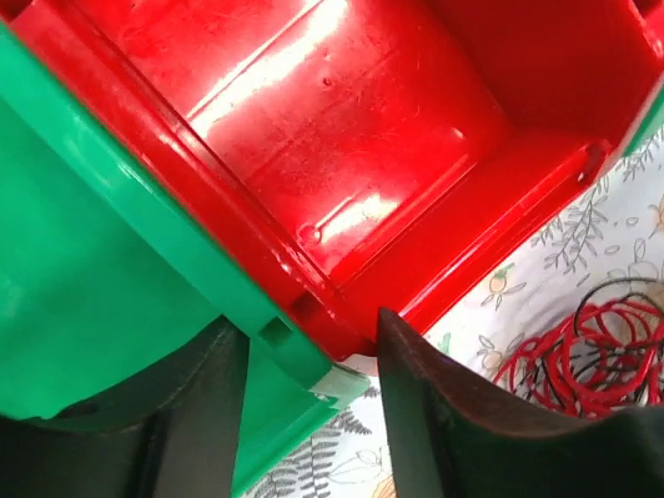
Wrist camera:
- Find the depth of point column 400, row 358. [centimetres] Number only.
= 10.6
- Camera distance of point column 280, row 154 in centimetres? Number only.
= 18.6
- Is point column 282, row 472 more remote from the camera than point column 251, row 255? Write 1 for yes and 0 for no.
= 1
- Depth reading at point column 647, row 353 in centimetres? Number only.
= 22.0
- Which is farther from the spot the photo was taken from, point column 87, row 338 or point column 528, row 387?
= point column 528, row 387
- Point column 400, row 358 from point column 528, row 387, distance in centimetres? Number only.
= 15.0
